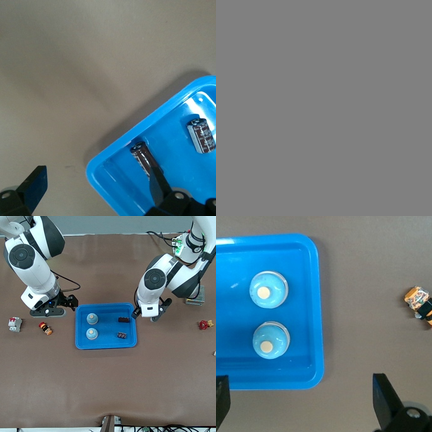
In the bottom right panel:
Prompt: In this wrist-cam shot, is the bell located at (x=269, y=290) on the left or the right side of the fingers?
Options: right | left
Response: left

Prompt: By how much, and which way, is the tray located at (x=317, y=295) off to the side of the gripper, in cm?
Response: Right: 1.3 cm

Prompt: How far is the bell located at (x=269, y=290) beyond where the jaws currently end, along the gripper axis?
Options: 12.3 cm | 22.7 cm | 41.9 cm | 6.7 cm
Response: 22.7 cm

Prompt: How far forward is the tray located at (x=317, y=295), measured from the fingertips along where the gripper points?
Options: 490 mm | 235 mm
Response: 235 mm

